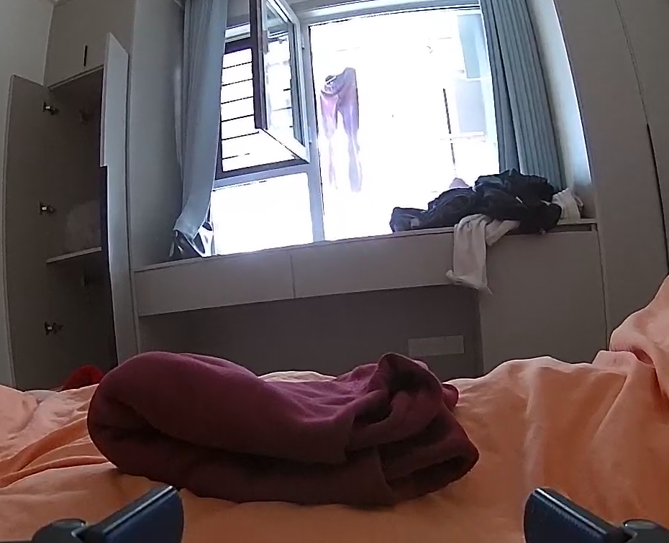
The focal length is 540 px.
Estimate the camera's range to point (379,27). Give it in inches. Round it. Looks like 110 inches.
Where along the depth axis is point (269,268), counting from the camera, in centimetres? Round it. 204 centimetres.
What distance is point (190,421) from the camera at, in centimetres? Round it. Roughly 29 centimetres.
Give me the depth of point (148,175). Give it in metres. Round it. Point (148,175) sits about 2.36 metres away.
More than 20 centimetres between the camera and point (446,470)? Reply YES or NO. YES
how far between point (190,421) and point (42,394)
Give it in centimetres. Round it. Approximately 105 centimetres.
